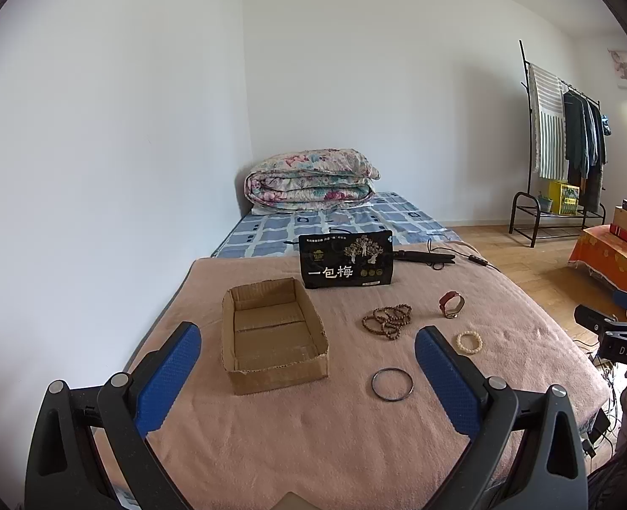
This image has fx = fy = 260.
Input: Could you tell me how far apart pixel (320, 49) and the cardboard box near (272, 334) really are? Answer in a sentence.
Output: The estimated distance from the cardboard box near (272, 334) to pixel (320, 49) is 74.3 in.
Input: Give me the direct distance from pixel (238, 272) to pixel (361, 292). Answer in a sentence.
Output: The actual distance between pixel (238, 272) and pixel (361, 292) is close to 14.8 in.
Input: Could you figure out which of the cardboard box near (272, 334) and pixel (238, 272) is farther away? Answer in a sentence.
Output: In terms of distance to the camera, between the cardboard box near (272, 334) and pixel (238, 272) the larger belongs to pixel (238, 272).
